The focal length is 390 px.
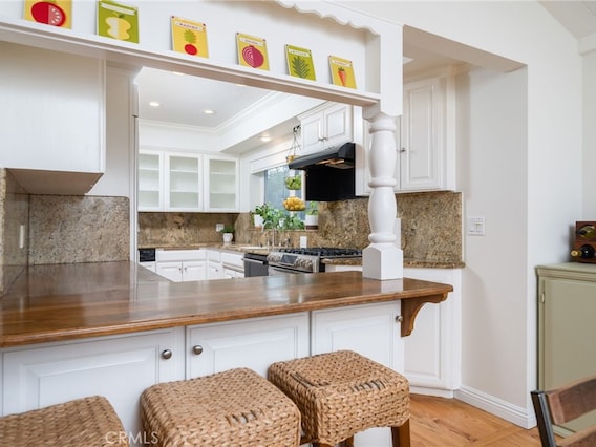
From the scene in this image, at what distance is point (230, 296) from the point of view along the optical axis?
1.33 metres

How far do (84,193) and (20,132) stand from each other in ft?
4.04

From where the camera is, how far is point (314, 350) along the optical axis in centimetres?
149

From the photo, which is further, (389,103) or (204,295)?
(389,103)

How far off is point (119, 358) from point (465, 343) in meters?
2.32

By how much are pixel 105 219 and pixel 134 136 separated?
0.64 meters

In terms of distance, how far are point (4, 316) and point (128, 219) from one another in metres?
1.88

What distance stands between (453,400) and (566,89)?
218cm

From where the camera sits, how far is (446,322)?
2.68m

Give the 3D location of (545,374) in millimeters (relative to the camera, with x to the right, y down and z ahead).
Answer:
(1463, 893, 2356)

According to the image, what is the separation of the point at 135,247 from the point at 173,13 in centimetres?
199

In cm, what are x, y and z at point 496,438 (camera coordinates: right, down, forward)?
(112, 121, 223)

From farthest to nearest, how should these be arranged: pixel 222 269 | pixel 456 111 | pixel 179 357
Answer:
1. pixel 222 269
2. pixel 456 111
3. pixel 179 357

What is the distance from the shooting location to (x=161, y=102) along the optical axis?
418cm

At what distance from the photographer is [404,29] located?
1823mm

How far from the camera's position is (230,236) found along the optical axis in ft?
18.6

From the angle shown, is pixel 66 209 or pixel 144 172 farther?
pixel 144 172

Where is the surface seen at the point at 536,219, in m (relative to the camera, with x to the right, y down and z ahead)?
(1.45, -0.02, 2.41)

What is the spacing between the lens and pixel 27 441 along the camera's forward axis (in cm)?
84

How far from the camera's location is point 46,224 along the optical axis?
250 centimetres

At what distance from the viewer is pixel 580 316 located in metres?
2.22

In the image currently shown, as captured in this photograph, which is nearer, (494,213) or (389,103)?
(389,103)

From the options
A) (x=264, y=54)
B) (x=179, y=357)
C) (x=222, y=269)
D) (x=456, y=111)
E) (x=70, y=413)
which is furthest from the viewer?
(x=222, y=269)
